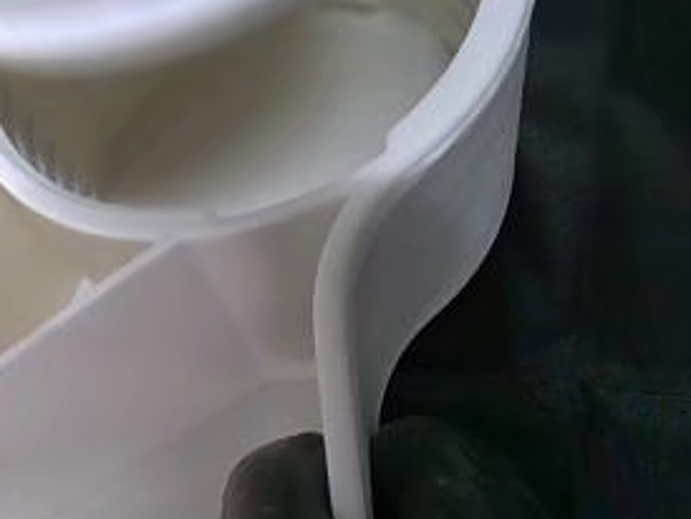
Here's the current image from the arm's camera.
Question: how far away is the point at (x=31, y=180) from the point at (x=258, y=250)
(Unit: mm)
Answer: Around 24 mm

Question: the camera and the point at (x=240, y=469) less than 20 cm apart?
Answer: Yes

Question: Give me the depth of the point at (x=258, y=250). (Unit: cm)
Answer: Around 9.9 cm

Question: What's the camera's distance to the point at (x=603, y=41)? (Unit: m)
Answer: Around 0.144 m

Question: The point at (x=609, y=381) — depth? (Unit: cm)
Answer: Around 12.2 cm

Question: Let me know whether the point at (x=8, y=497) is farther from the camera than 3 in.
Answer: Yes

